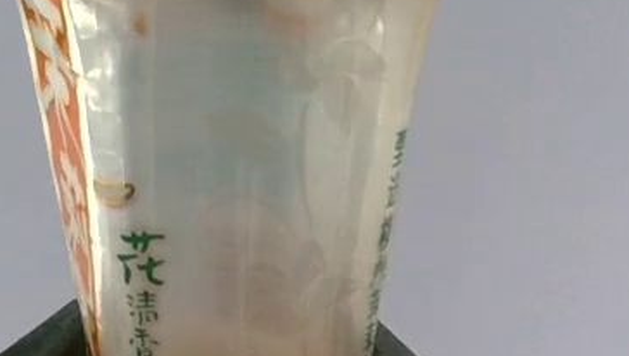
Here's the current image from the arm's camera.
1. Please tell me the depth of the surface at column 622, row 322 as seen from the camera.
Approximately 29.3 inches.
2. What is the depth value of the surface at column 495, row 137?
Approximately 30.1 inches.
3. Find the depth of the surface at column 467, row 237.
Approximately 29.4 inches.
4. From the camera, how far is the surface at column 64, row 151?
Approximately 3.3 inches.
